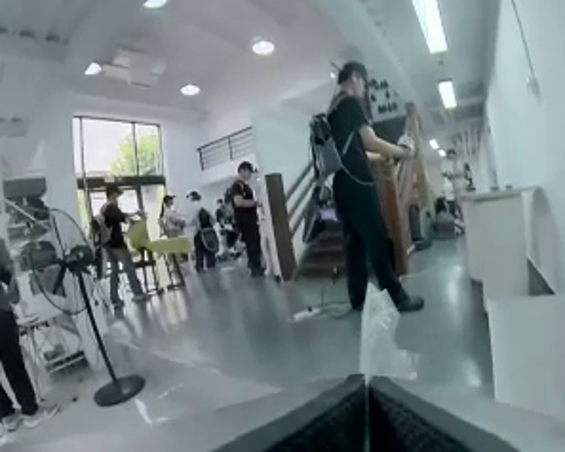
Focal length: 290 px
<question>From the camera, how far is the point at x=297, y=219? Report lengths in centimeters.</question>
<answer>387.7 cm.</answer>
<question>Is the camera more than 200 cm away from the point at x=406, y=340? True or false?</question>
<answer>False.</answer>
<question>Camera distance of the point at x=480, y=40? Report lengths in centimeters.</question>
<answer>250.2 cm.</answer>
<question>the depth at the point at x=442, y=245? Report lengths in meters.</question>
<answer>3.866 m.</answer>
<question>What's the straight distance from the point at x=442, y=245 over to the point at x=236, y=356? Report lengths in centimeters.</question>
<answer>345.6 cm.</answer>
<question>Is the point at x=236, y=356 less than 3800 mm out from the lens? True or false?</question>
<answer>True.</answer>
